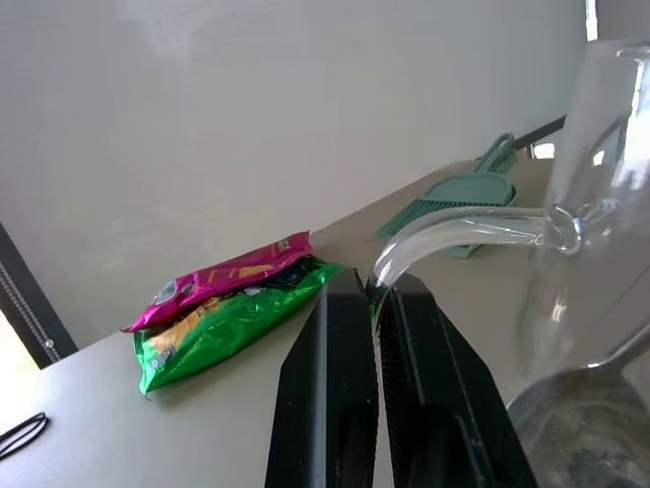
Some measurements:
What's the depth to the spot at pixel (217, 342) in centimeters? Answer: 32.2 cm
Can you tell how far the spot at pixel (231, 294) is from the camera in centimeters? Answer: 37.2 cm
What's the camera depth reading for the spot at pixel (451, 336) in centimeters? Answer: 7.0 cm
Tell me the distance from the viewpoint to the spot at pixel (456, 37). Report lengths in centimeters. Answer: 81.1 cm
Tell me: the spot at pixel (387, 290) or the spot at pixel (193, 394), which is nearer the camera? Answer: The spot at pixel (387, 290)
